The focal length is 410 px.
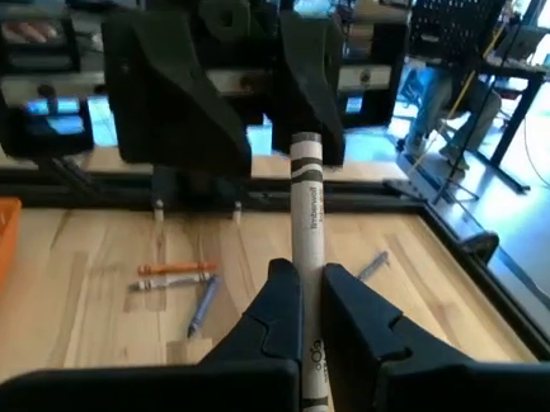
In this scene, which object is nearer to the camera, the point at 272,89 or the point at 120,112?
the point at 120,112

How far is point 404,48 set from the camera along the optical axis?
197 millimetres

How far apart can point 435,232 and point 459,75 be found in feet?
6.728

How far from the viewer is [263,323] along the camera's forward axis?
7.1cm

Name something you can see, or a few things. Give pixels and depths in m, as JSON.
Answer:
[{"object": "grey crayon", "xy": [306, 211], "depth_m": 0.106}]

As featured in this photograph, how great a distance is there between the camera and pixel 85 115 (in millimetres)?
180

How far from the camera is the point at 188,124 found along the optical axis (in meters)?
0.138

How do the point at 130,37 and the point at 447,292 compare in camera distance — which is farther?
the point at 447,292

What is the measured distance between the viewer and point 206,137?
0.428 ft

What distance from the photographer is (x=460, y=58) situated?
2.184 m

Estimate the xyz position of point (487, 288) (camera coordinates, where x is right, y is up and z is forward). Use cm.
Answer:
(28.2, -11.0, 53.9)

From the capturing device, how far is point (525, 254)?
227.1 centimetres

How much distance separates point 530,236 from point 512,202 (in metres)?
0.404

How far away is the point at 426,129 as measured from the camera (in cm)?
286.1

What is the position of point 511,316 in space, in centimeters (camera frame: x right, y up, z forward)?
(29.1, -13.6, 49.9)

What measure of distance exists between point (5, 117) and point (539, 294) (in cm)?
234.9

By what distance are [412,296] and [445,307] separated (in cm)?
4.2

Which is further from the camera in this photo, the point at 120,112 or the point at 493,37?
the point at 493,37
